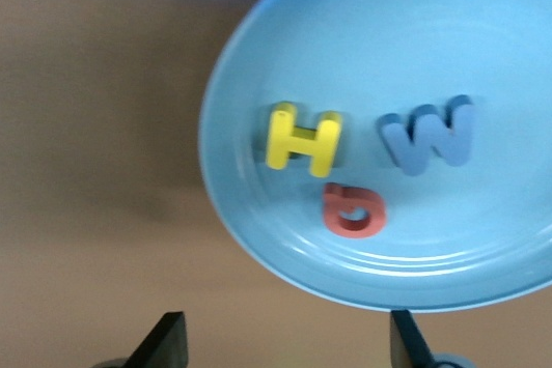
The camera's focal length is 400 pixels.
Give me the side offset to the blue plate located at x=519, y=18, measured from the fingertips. Right: 0.083 meters
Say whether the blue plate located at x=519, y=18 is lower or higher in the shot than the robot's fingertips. Higher
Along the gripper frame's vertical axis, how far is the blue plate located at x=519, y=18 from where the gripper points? Up: 0.117 meters
